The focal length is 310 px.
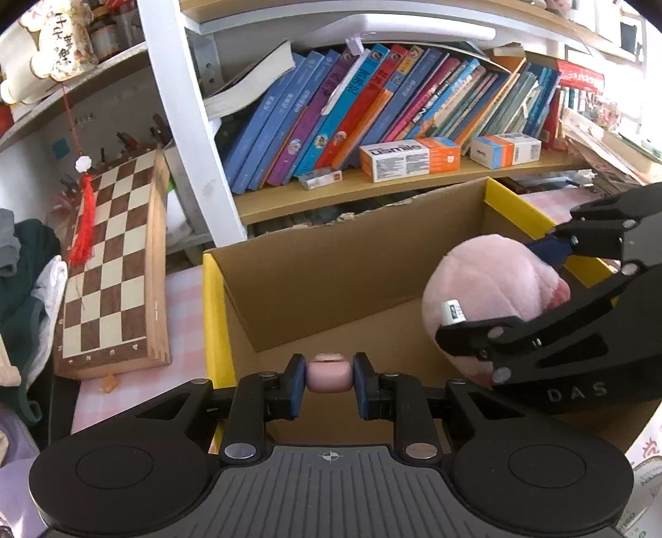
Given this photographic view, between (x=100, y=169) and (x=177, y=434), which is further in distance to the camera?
(x=100, y=169)

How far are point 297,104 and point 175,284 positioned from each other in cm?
28.9

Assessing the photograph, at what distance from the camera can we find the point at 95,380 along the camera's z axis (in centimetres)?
25.9

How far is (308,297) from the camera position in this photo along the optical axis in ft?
0.83

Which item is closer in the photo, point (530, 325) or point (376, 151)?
point (530, 325)

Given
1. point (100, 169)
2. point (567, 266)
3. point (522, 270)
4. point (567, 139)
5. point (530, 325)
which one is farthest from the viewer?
point (567, 139)

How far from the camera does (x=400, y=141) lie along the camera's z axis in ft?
1.37

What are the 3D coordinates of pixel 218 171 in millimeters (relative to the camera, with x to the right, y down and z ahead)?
(-129, -130, 319)

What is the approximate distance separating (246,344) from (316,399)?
70 millimetres

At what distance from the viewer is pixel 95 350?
0.23 m

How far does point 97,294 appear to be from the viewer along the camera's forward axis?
10.01 inches

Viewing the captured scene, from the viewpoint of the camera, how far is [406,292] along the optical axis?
0.29 m

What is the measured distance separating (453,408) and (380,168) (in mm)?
369

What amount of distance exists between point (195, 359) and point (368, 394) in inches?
9.21

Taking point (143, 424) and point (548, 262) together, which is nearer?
point (143, 424)

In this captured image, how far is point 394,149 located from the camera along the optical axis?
395 millimetres

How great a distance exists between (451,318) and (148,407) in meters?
0.13

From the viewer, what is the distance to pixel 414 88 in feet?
1.24

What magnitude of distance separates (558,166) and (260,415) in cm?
63.0

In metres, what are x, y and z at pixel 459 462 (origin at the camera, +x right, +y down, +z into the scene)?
(0.027, 0.037, 0.053)

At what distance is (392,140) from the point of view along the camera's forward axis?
42.6 cm

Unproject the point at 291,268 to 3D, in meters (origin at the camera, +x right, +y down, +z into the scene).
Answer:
(-0.030, -0.013, 0.227)

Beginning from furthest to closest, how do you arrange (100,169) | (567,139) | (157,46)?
1. (567,139)
2. (100,169)
3. (157,46)
